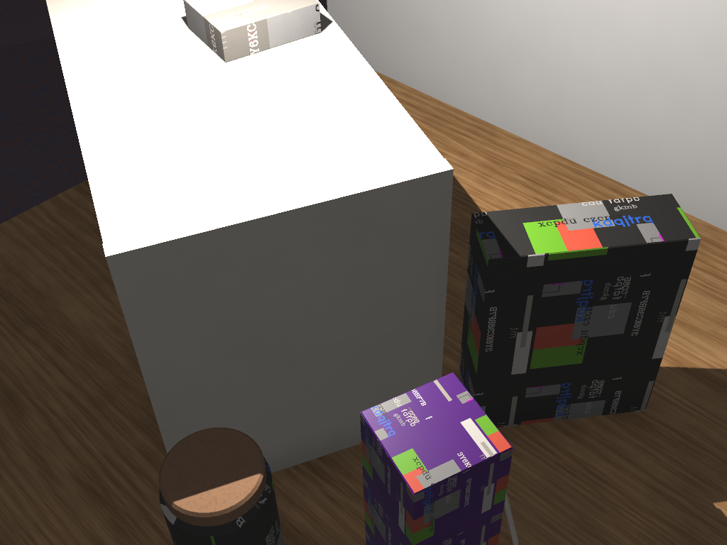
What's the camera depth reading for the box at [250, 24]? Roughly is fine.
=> approx. 691 mm
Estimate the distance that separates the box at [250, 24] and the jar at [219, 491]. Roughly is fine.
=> approx. 376 mm
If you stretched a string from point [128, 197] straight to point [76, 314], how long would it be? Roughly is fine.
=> approx. 357 mm
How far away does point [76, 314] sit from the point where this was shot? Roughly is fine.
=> approx. 879 mm
